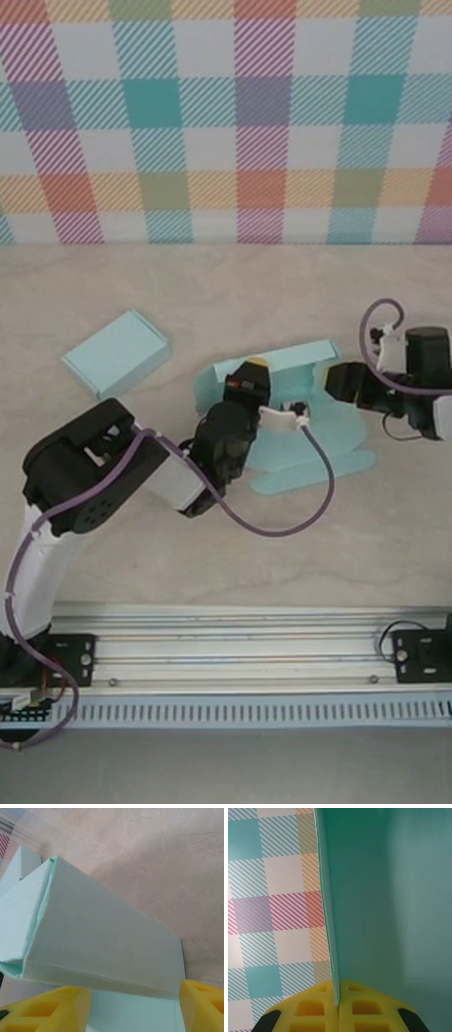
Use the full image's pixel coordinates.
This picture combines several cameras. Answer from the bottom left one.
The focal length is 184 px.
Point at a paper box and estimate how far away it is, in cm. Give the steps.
Position in the image: (101, 943)
Edge pixels: (78, 985), (93, 879)
Size in the image = sqrt((93 - 78)^2 + (985 - 879)^2) = 107 px
Physical size: about 4.3 cm
Depth = focal length * physical size / size in the image = 184 * 4.3 / 107 = 7.4 cm
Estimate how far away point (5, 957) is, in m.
0.063
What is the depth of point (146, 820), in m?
0.192
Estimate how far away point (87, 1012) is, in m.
0.089
